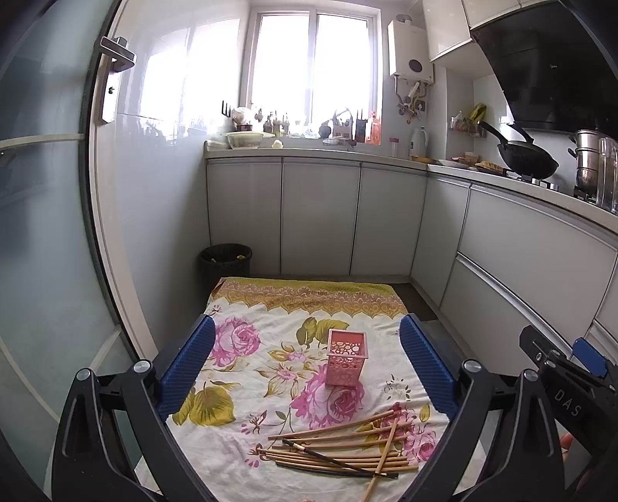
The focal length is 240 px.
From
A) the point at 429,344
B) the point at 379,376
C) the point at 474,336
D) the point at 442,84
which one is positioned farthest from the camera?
the point at 442,84

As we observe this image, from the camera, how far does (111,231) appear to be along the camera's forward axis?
0.325 meters

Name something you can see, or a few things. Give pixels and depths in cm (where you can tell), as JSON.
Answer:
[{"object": "door handle", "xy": [117, 55]}, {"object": "pink perforated holder", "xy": [345, 360], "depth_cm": 41.1}]

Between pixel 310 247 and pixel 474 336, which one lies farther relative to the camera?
pixel 310 247

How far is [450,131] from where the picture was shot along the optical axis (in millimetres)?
1285

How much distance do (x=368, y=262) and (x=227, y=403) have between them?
1.149 m

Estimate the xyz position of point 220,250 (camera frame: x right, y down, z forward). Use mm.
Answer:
(-464, -13, 1193)

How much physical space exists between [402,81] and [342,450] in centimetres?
207.3

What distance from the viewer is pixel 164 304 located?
72.9 cm

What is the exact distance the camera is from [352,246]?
1.332m

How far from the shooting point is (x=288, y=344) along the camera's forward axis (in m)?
0.553

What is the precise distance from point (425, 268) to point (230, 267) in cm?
103.4

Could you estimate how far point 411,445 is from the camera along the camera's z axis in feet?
0.957

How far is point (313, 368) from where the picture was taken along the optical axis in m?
0.490

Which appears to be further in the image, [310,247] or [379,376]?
[310,247]

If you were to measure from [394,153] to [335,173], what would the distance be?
2.440 feet

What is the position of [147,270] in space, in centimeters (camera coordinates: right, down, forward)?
(-51.1, 5.7, 62.8)

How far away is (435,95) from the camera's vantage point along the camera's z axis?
52.29 inches
